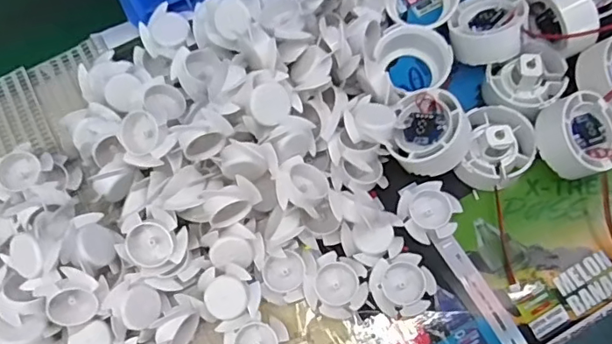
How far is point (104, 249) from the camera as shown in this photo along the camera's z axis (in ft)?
1.09

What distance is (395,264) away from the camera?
0.34m

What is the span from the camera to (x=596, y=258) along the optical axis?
1.114ft

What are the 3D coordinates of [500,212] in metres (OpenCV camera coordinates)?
(0.131, 0.028, 0.353)

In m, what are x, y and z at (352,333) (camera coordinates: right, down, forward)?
(0.030, 0.104, 0.333)

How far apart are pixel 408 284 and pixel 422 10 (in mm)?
215

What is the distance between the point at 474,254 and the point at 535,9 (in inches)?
7.20

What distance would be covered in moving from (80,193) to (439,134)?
248 mm

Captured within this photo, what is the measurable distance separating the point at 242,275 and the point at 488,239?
16.4cm

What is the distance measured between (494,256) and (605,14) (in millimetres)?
204

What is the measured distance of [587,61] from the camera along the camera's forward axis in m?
0.36

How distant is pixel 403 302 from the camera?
0.33m

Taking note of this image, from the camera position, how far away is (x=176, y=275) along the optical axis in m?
0.33

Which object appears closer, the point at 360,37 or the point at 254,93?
the point at 254,93

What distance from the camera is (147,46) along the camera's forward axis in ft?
1.28

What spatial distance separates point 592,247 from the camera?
35.4cm

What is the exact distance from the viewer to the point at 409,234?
13.72 inches

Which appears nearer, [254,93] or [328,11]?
[254,93]

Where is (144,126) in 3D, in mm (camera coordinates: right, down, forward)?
(-104, -28, 354)

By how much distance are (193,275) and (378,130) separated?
0.493ft
